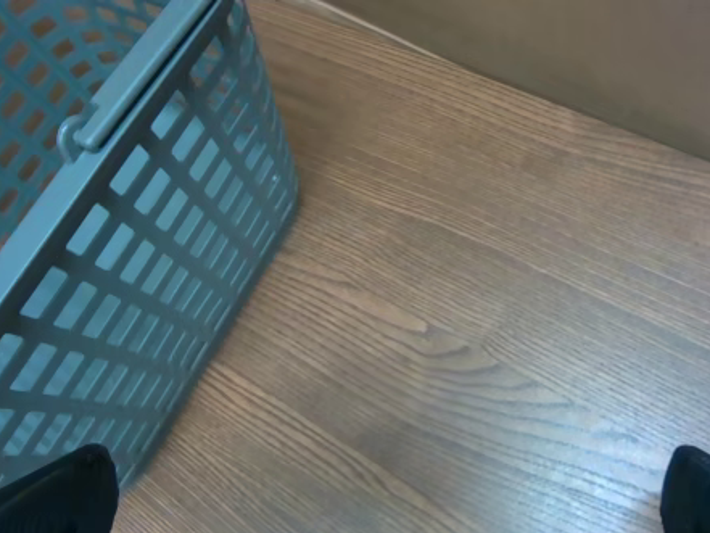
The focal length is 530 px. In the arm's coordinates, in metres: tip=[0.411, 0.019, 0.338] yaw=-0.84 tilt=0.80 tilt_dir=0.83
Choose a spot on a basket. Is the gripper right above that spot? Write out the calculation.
Basket: at (79, 174)
Where the gripper would land: (422, 477)
Gap right in the picture ~ -0.136 m
Gap up in the picture ~ 0.121 m
Picture right, in the arm's axes = (cos(yaw), sin(yaw)) = (cos(-0.84), sin(-0.84)) = (0.667, -0.745)
Picture up, in the arm's axes = (-sin(yaw), cos(yaw)) = (0.745, 0.667)
Move = gap right * picture right + gap up * picture up = -0.136 * (0.667, -0.745) + 0.121 * (0.745, 0.667) = (-0.001, 0.182) m
Target = tip + move = (0.411, 0.019) + (-0.001, 0.182) = (0.410, 0.201) m
Distance to move = sqrt((-0.001)**2 + 0.182**2) = 0.182 m
Lined up (within 0.02 m)? 0.182 >= 0.02, so no
